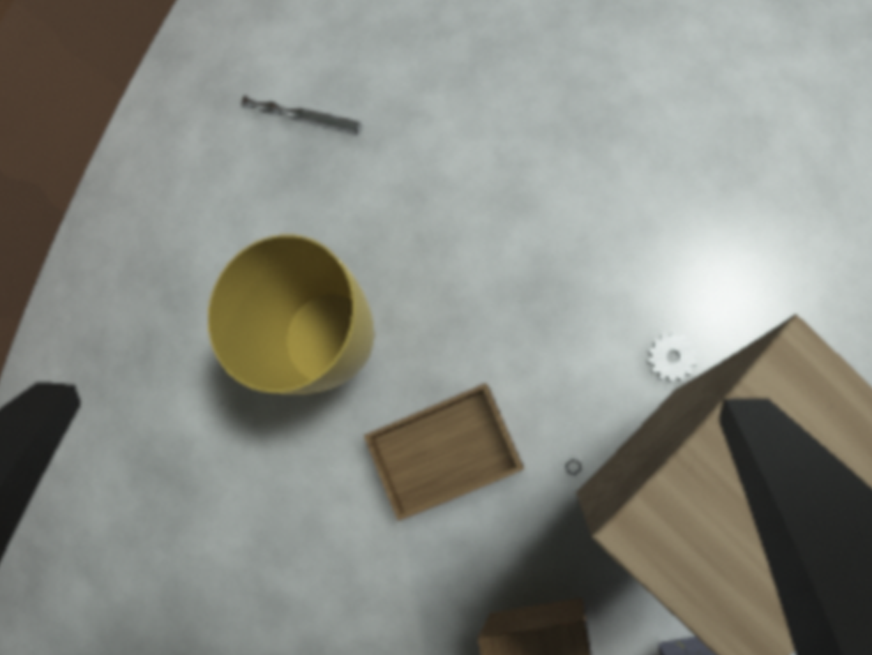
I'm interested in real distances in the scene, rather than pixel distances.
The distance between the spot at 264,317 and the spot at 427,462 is 14 centimetres.
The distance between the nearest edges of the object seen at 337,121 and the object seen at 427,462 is 20 centimetres.
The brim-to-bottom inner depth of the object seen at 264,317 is 9 centimetres.
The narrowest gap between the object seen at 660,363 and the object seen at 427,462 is 10 centimetres.
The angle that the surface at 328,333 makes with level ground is 0 deg.
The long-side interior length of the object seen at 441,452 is 8 centimetres.
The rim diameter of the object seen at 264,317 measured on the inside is 9 centimetres.
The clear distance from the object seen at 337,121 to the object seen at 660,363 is 25 centimetres.
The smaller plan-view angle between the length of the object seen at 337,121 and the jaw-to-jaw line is 19 deg.
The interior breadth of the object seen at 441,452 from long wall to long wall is 5 centimetres.
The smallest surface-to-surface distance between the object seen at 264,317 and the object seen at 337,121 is 12 centimetres.
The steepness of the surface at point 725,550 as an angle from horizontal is 0 deg.
